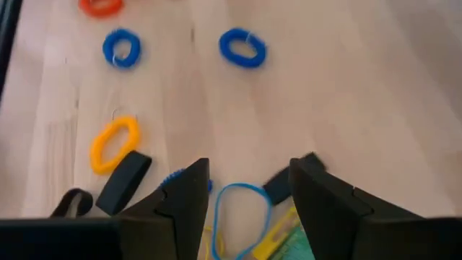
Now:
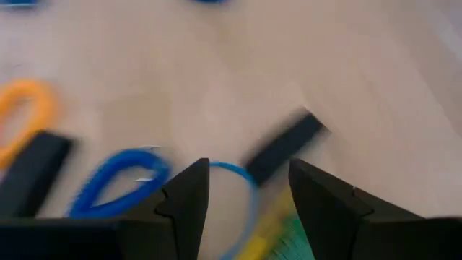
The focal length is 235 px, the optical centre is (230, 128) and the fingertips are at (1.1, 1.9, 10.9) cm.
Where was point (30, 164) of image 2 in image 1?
[125, 172]
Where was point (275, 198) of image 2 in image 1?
[285, 212]
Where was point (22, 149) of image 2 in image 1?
[119, 162]
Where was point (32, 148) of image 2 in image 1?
[126, 162]
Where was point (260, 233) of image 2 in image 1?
[272, 238]
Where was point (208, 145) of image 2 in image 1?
[241, 171]
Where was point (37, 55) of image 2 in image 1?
[132, 100]
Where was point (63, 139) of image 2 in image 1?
[147, 157]
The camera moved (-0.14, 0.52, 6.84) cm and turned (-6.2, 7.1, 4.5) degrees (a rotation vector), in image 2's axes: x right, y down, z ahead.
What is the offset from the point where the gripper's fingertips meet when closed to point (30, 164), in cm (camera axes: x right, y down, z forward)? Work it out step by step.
Match in image 1: (125, 172)
Lens distortion: small
Without the rotation = (125, 172) rotated by (6.2, -7.1, -4.5) degrees = (93, 158)
Disparity in x = 93 - 30 = 63 px
Pixels from centre = 93 - 230 = -137 px
Depth = (focal length · move right - pixels from centre · move ahead) / disparity = (235 · (-0.14) - (-137) · 6.84) / 63 = (-32.9 - (-937.08)) / 63 = 904.18 / 63 = 14.4 cm
Right of the camera = (x - centre x) · depth / focal length = (30 - 230) · 14.4 / 235 = -12.3 cm
Down from the camera = (y - centre y) · depth / focal length = (164 - 128) · 14.4 / 235 = 2.2 cm
Offset = (right, down, depth) - fingertips = (-12.3, 2.2, 14.4) - (1.1, 1.9, 10.9) = (-13.4, 0.3, 3.5) cm
If I closed now, would that point be between the fingertips? no
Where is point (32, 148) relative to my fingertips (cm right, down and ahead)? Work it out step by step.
Match in image 1: (126, 162)
Lens distortion: small
Without the rotation = (126, 162) rotated by (6.2, -7.1, -4.5) degrees = (93, 147)
Disparity in x = 93 - 32 = 61 px
Pixels from centre = 93 - 230 = -137 px
Depth = (focal length · move right - pixels from centre · move ahead) / disparity = (235 · (-0.14) - (-137) · 6.84) / 61 = (-32.9 - (-937.08)) / 61 = 904.18 / 61 = 14.8 cm
Right of the camera = (x - centre x) · depth / focal length = (32 - 230) · 14.8 / 235 = -12.5 cm
Down from the camera = (y - centre y) · depth / focal length = (148 - 128) · 14.8 / 235 = 1.3 cm
Offset = (right, down, depth) - fingertips = (-12.5, 1.3, 14.8) - (1.1, 1.9, 10.9) = (-13.6, -0.6, 3.9) cm
If I closed now, would that point be between the fingertips? no
